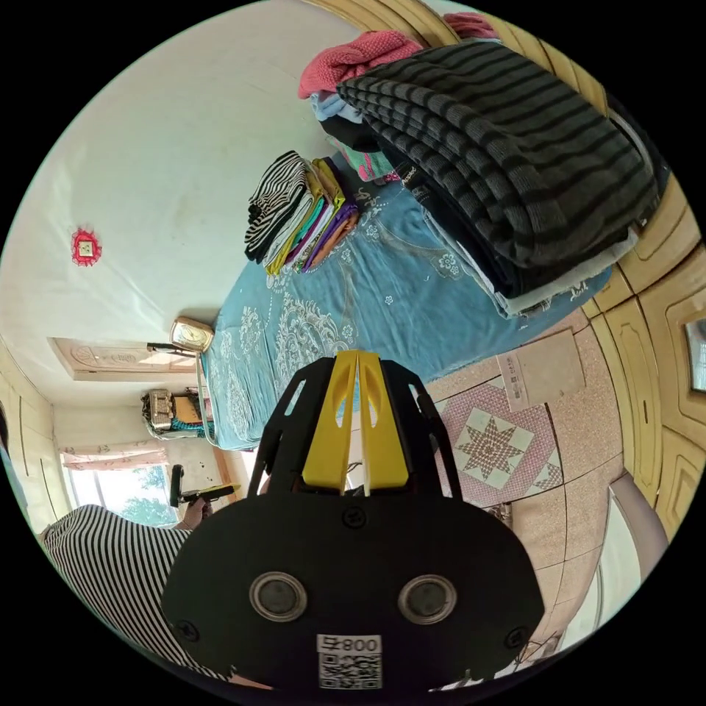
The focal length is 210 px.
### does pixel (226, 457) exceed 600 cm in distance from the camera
no

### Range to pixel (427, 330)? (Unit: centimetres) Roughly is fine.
Estimated at 45 cm.

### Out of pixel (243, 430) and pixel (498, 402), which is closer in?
Going with pixel (498, 402).

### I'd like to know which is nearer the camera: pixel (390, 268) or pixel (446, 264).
It looks like pixel (446, 264) is nearer.

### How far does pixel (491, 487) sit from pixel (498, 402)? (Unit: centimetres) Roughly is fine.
It's about 43 cm.

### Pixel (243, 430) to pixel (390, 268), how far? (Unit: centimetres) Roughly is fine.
Roughly 116 cm in a straight line.

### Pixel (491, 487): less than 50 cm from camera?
no

